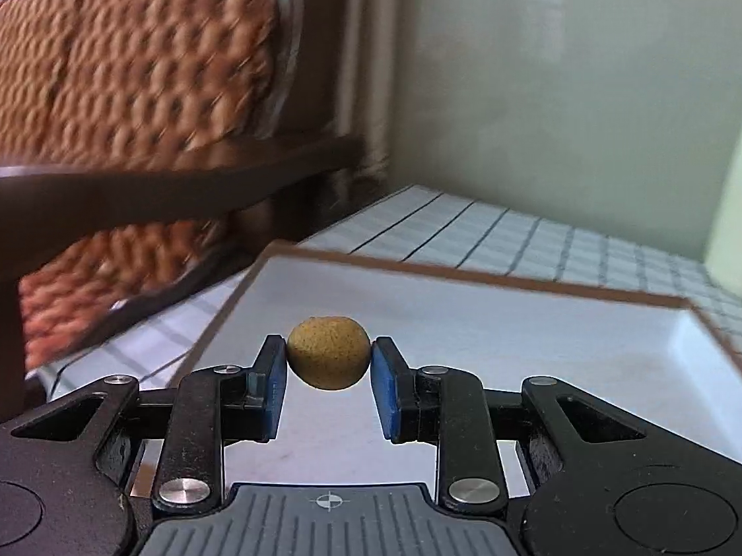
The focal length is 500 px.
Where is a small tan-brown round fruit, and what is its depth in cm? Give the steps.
Pixel: (329, 352)
Edge pixels: (287, 353), (370, 353)
Size in the image = 370 - 287 = 83 px
Real size ~ 2.3 cm
Distance from the camera = focal length * real size / size in the image = 500 * 2.3 / 83 = 13.9 cm
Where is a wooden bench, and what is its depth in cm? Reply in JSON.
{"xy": [100, 92], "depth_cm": 73.5}
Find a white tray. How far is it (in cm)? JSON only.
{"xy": [562, 336], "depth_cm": 32.7}
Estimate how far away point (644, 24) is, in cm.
51.5
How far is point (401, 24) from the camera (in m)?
0.690
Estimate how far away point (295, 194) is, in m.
0.622
